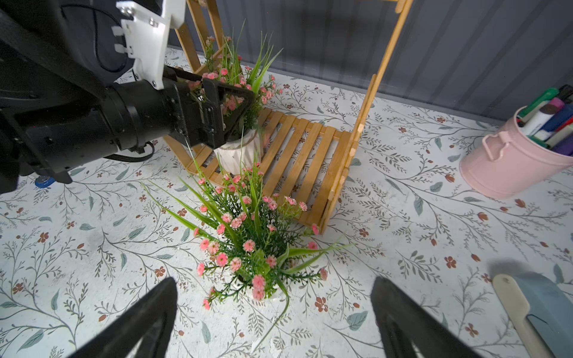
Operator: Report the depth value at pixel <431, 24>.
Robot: 40.4 centimeters.
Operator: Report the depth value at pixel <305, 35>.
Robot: 51.5 centimeters.
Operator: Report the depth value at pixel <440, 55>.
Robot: 43.4 centimeters.
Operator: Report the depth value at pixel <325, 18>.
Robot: 46.8 centimeters.
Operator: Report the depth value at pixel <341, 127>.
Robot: 46.9 centimeters.
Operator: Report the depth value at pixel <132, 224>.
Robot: 37.1 centimeters.
